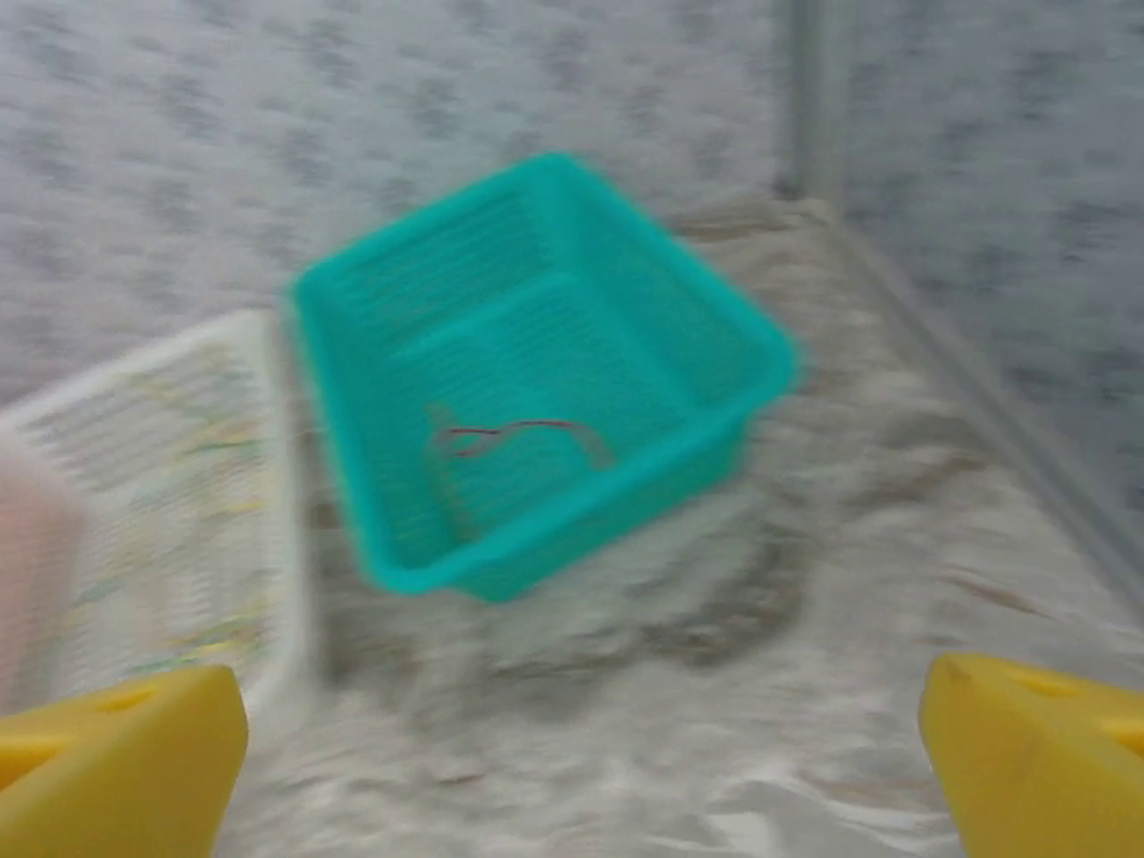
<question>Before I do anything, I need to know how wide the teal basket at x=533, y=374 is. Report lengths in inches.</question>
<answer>approx. 10.3 in</answer>
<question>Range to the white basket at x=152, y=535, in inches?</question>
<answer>approx. 21.8 in</answer>
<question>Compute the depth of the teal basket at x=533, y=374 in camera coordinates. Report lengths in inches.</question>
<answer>approx. 22.5 in</answer>
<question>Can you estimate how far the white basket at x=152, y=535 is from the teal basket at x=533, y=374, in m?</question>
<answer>approx. 0.330 m</answer>
